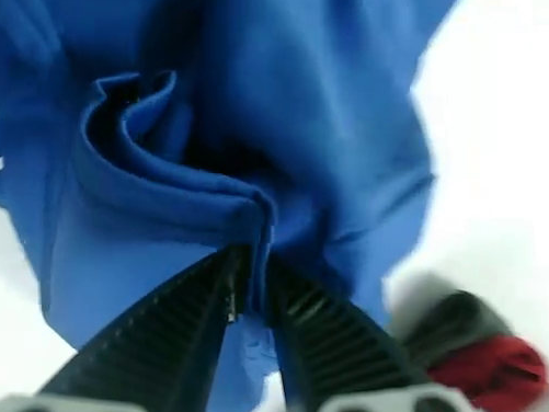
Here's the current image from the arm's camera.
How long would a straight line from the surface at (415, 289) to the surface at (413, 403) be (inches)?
5.9 inches
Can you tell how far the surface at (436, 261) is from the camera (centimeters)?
22.3 centimeters
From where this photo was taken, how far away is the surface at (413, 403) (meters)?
0.079 meters
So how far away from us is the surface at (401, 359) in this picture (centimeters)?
9.3 centimeters
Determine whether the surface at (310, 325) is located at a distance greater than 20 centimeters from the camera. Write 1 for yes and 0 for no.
0
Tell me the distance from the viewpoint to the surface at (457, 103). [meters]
0.206 meters
